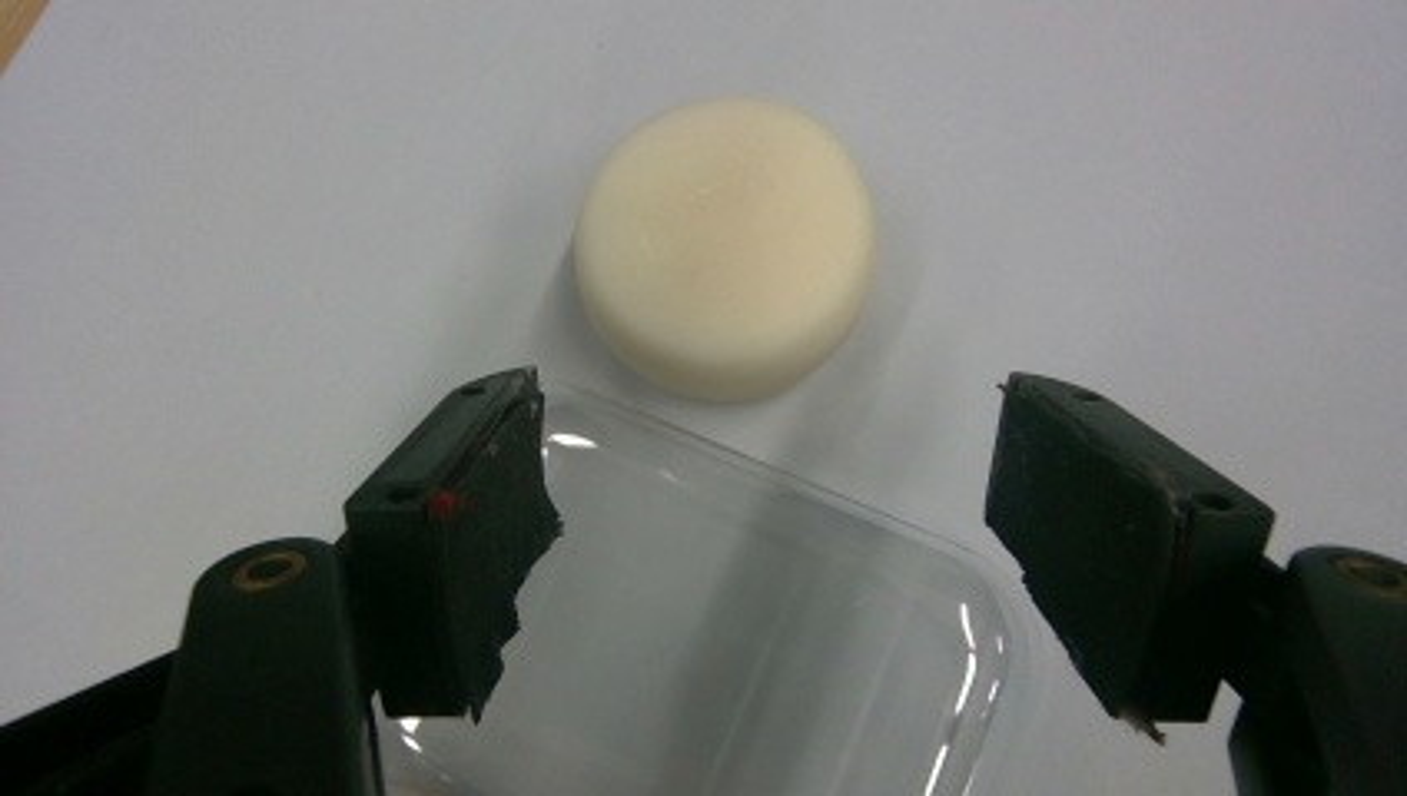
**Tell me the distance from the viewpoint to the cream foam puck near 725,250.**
Its depth is about 0.147 m.

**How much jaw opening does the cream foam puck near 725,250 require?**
Best guess: 0.063 m.

